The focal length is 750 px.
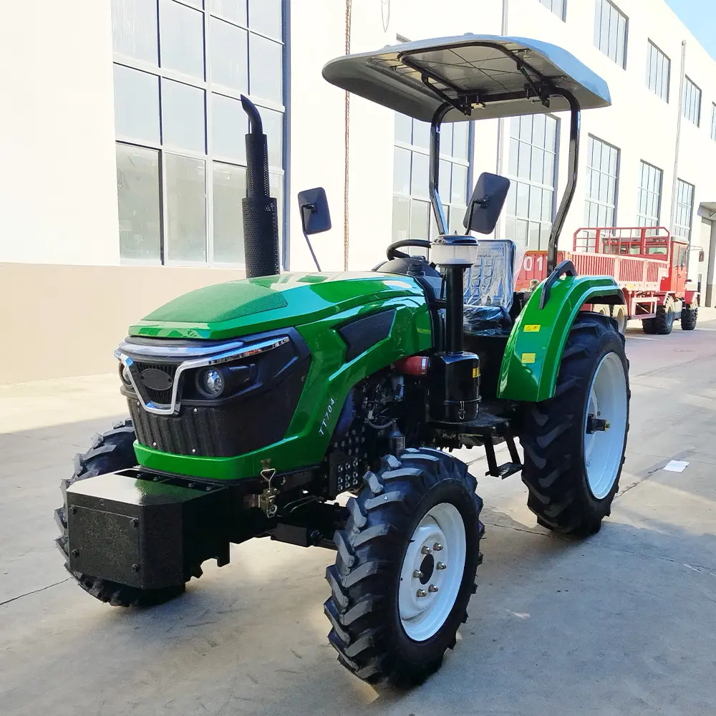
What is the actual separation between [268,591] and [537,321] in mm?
1696

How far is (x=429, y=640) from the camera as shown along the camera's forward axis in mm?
2469

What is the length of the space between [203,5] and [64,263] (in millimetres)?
3941

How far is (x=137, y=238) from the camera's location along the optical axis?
9.02 metres

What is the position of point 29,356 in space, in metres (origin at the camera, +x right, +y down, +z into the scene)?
(-3.49, -0.01, 7.95)

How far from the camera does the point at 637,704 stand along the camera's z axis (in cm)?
236

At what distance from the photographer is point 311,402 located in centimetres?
248

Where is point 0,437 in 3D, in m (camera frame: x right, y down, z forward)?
(-2.73, 0.61, 5.70)

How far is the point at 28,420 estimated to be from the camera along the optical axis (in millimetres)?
6262

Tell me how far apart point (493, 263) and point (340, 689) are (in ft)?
7.93

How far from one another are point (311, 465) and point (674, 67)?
29.3 m

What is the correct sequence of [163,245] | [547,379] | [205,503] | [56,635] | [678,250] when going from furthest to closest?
[678,250]
[163,245]
[547,379]
[56,635]
[205,503]

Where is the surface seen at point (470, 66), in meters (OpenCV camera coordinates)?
(0.54, -1.40, 3.60)

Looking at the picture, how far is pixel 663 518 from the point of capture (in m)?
4.05

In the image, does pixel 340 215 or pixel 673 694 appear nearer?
pixel 673 694

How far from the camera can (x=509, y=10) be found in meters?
15.7

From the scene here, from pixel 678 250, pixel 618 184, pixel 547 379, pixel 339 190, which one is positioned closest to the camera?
pixel 547 379

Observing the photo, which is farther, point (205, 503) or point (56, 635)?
point (56, 635)

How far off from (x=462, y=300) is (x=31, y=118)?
254 inches

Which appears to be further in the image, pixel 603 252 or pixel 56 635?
pixel 603 252

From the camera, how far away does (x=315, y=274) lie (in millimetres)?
2982

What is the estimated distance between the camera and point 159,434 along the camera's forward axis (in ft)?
8.14

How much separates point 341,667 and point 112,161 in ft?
23.8
